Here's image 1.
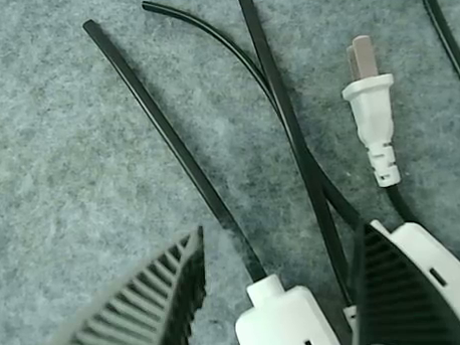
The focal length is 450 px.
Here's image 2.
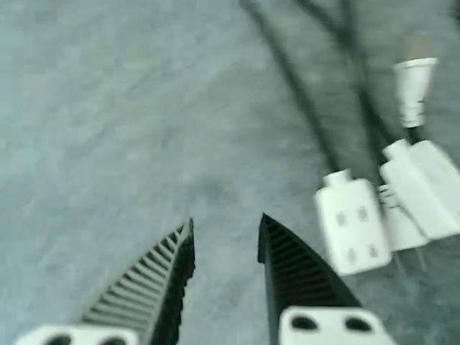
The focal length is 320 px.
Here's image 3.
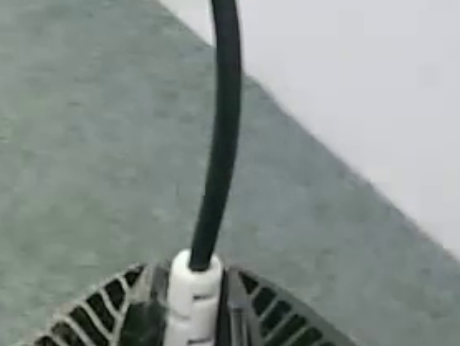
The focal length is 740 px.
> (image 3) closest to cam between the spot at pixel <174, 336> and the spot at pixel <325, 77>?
the spot at pixel <174, 336>
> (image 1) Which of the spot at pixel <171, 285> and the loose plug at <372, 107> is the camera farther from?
the loose plug at <372, 107>
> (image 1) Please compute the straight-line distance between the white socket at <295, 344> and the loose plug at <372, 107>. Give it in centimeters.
about 8.7 cm
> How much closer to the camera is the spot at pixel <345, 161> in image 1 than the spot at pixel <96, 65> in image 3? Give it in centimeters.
33.4 cm
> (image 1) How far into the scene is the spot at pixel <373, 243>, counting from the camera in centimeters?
about 11.6 cm
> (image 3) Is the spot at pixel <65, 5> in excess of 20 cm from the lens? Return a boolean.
true
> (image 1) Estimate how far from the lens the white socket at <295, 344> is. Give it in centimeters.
about 15.1 cm
